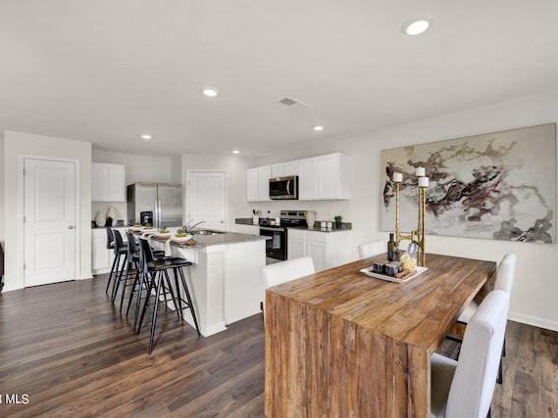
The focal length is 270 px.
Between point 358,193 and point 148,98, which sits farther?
point 358,193

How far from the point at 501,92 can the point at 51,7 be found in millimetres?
3648

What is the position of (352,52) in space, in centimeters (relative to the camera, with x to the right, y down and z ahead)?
(54, -115, 193)

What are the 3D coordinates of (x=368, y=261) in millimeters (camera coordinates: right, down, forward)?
(773, 456, 2258)

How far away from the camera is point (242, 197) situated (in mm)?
6262

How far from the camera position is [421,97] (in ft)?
8.84

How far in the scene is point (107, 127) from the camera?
390 cm

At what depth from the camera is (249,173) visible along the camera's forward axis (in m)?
5.97

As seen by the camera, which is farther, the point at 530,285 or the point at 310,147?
the point at 310,147

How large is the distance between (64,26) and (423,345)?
8.49 ft

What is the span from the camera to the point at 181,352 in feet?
7.71

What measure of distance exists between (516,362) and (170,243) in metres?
3.39

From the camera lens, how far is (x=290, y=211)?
5.34 m

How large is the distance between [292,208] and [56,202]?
3985mm

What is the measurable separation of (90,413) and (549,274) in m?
4.05

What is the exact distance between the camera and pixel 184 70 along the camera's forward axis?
7.39 feet

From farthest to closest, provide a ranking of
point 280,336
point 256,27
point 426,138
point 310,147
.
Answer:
1. point 310,147
2. point 426,138
3. point 256,27
4. point 280,336

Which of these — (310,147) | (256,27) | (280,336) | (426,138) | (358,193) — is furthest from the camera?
(310,147)

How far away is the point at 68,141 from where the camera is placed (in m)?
4.56

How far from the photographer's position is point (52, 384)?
78.0 inches

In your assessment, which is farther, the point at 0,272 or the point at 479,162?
the point at 0,272

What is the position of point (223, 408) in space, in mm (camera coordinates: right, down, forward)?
(-351, 1272, 1711)

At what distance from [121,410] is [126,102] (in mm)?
2791
